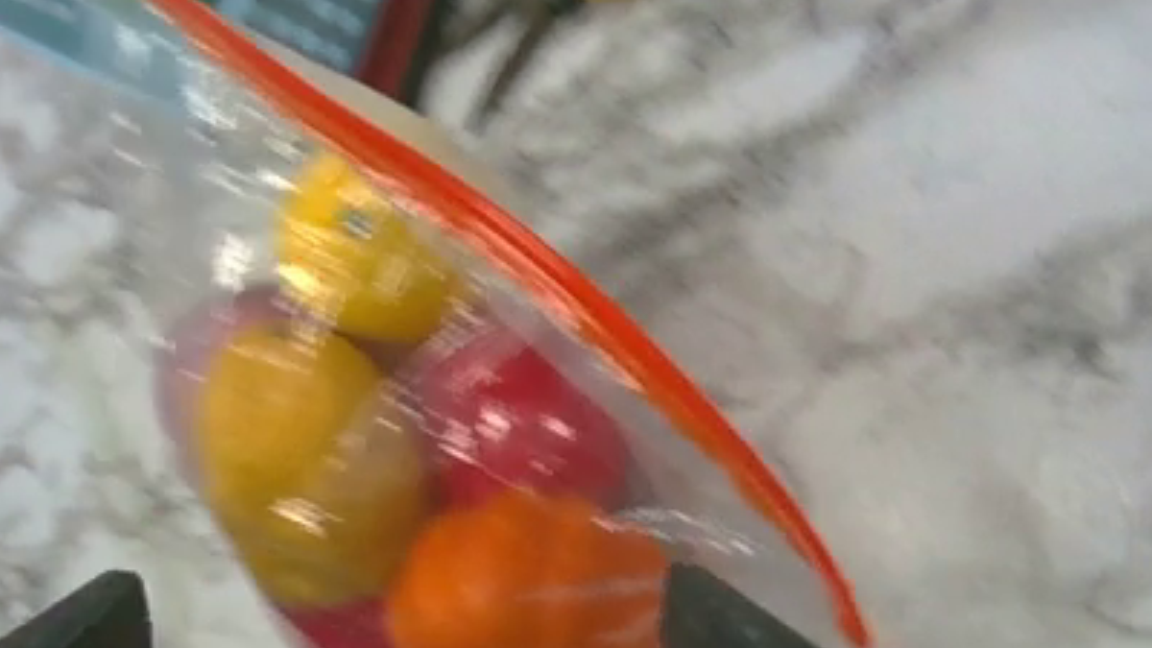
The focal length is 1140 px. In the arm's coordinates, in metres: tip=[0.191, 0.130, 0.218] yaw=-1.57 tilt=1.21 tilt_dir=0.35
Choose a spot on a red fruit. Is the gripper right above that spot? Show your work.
Red fruit: pixel (508, 424)
Spot straight below the gripper: (966, 630)
Gap right in the picture ≈ -0.086 m
Gap up in the picture ≈ 0.057 m
Picture right, in the arm's axes = (cos(yaw), sin(yaw)) = (cos(-1.57), sin(-1.57)) = (0.001, -1.000)
Picture up, in the arm's axes = (-sin(yaw), cos(yaw)) = (1.000, 0.001)
Move = gap right · picture right + gap up · picture up = -0.086 · (0.001, -1.000) + 0.057 · (1.000, 0.001) = (0.057, 0.086) m
Goal = tip + move = (0.191, 0.130) + (0.057, 0.086) = (0.248, 0.216) m
Distance to move = √(0.057² + 0.086²) = 0.103 m
Lined up (within 0.02 m)? 0.103 ≥ 0.02, so no
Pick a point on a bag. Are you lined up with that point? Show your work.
Bag: pixel (450, 462)
Spot straight below the gripper: (966, 630)
Gap right in the picture ≈ -0.102 m
Gap up in the picture ≈ 0.048 m
Picture right, in the arm's axes = (cos(yaw), sin(yaw)) = (cos(-1.57), sin(-1.57)) = (0.001, -1.000)
Picture up, in the arm's axes = (-sin(yaw), cos(yaw)) = (1.000, 0.001)
Move = gap right · picture right + gap up · picture up = -0.102 · (0.001, -1.000) + 0.048 · (1.000, 0.001) = (0.048, 0.102) m
Goal = tip + move = (0.191, 0.130) + (0.048, 0.102) = (0.239, 0.232) m
Distance to move = √(0.048² + 0.102²) = 0.113 m
Lined up (within 0.02 m)? 0.113 ≥ 0.02, so no
